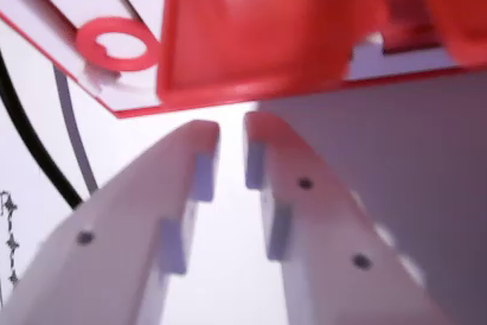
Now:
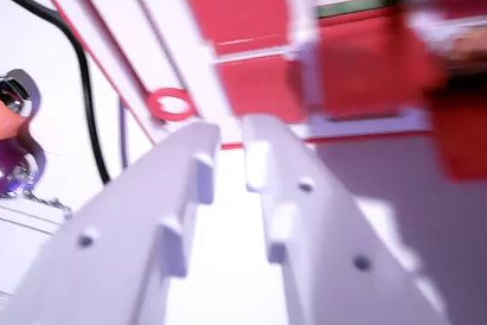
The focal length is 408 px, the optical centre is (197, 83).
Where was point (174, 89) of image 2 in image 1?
[118, 19]
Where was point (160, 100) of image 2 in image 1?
[97, 39]
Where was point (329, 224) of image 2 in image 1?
on the gripper
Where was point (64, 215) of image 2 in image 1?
[3, 203]
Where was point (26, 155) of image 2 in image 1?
out of view
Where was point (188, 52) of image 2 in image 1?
out of view
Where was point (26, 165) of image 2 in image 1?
out of view
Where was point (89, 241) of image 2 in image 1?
on the gripper
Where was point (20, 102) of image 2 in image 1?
out of view
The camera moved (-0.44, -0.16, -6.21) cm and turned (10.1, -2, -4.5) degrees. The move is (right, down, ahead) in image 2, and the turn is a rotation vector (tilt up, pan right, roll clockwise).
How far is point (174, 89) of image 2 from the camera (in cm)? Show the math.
Match in image 1: (118, 19)
Lens distortion: small
Without the rotation = (118, 19) rotated by (-10.1, 2, 4.5) degrees = (136, 86)
Disparity in x = 136 - 174 = -38 px
Pixels from centre = 136 - 197 = -61 px
Depth = (focal length * move right - pixels from centre * move ahead) / disparity = (408 * (-0.44) - (-61) * (-6.21)) / (-38) = (-179.52 - 378.81) / (-38) = -558.33 / (-38) = 14.7 cm
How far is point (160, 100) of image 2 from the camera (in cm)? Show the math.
Match in image 1: (97, 39)
Lens distortion: small
Without the rotation = (97, 39) rotated by (-10.1, 2, 4.5) degrees = (113, 104)
Disparity in x = 113 - 160 = -47 px
Pixels from centre = 113 - 197 = -84 px
Depth = (focal length * move right - pixels from centre * move ahead) / disparity = (408 * (-0.44) - (-84) * (-6.21)) / (-47) = (-179.52 - 521.64) / (-47) = -701.16 / (-47) = 14.9 cm
